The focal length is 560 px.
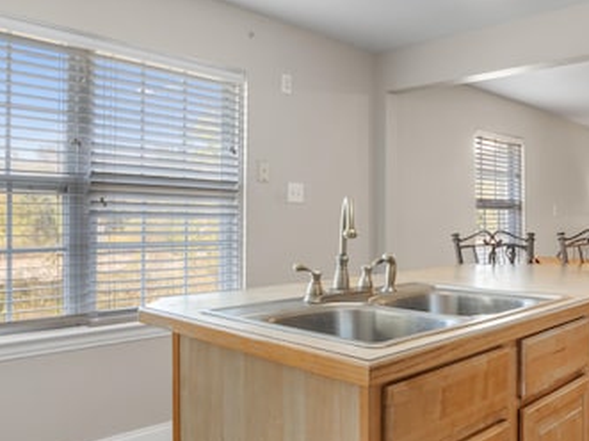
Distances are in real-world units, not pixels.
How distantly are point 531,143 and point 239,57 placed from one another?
3.54 metres

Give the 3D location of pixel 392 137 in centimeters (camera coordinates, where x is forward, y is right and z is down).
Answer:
(390, 70, -59)

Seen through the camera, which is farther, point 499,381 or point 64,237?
point 64,237

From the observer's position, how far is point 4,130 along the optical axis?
8.15ft

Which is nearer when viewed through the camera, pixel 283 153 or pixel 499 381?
pixel 499 381

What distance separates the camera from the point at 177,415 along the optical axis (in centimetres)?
139

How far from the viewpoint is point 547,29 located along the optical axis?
9.97ft

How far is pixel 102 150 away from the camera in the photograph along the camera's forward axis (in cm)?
275

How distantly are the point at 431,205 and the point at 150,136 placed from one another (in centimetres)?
236

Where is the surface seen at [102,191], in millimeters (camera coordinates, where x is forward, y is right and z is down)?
(2751, -880, -135)

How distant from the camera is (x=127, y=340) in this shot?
2.76 meters

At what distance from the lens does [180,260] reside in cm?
302

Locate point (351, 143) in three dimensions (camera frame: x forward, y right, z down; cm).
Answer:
(376, 40, -52)

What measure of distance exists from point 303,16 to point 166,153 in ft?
3.79

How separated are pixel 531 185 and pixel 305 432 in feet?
16.8

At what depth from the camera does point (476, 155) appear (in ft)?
15.9

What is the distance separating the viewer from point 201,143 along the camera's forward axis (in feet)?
10.1

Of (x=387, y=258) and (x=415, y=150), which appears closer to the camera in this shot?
(x=387, y=258)

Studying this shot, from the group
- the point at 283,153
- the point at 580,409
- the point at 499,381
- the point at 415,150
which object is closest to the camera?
the point at 499,381

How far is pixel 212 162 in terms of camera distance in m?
3.12

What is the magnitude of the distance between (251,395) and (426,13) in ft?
8.79

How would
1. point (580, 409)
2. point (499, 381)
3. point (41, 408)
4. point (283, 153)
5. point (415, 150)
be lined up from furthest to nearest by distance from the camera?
1. point (415, 150)
2. point (283, 153)
3. point (41, 408)
4. point (580, 409)
5. point (499, 381)

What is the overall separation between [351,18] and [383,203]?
4.10 feet
